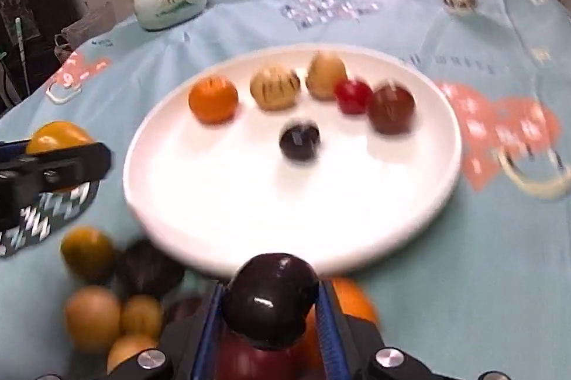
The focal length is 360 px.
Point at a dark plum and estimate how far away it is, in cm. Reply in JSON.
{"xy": [271, 304], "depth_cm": 10.7}
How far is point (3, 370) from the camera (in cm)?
18.8
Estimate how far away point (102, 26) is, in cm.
103.6
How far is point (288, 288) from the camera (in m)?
0.11
